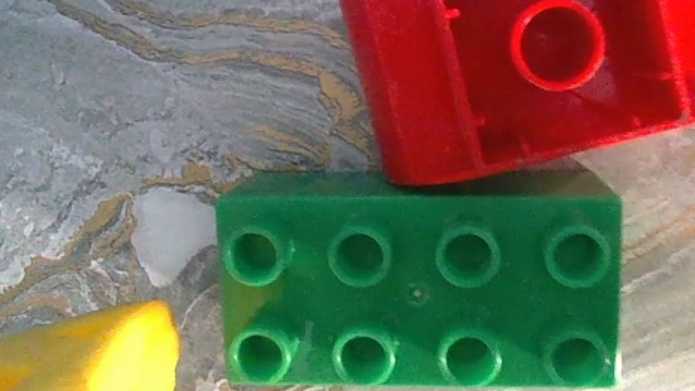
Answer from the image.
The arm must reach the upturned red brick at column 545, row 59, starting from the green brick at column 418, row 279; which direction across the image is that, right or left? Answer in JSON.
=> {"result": "right"}
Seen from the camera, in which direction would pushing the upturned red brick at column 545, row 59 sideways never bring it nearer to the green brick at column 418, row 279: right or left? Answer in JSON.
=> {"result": "right"}
